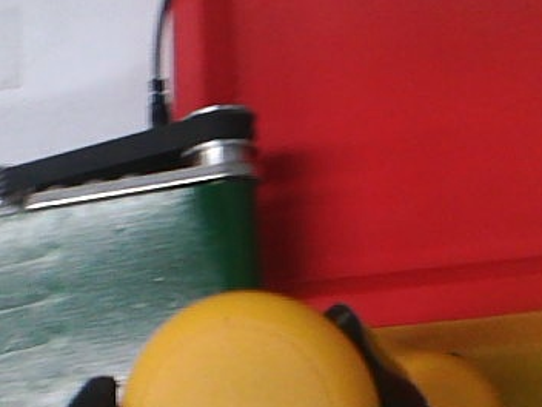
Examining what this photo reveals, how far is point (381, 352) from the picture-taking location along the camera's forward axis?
0.123 metres

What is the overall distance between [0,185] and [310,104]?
0.134m

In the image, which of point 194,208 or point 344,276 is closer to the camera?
point 194,208

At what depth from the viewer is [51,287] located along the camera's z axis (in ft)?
0.840

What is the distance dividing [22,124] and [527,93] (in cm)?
22.3

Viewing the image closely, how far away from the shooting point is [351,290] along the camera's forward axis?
0.289 metres

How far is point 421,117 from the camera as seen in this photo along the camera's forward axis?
0.328 m

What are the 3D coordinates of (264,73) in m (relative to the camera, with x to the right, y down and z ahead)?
(-0.003, -0.058, 0.339)

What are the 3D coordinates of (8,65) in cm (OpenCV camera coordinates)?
(-12.3, -6.5, 35.5)

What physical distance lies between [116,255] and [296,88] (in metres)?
0.123

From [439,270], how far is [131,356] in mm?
129

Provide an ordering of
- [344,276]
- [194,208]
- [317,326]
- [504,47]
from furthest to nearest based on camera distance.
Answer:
[504,47] → [344,276] → [194,208] → [317,326]

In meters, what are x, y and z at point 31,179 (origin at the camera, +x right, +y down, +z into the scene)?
(-0.089, -0.009, 0.280)

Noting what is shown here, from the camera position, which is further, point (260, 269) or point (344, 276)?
point (344, 276)

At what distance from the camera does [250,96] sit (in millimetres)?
336

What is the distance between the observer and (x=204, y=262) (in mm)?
253

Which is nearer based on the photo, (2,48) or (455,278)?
(455,278)

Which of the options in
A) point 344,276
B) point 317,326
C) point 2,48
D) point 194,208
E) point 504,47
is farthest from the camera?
point 2,48

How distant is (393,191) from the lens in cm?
32.1

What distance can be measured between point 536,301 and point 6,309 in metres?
0.186

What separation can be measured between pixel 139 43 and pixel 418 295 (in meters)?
0.172

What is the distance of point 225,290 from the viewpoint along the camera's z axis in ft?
0.823

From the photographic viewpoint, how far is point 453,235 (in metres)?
0.314
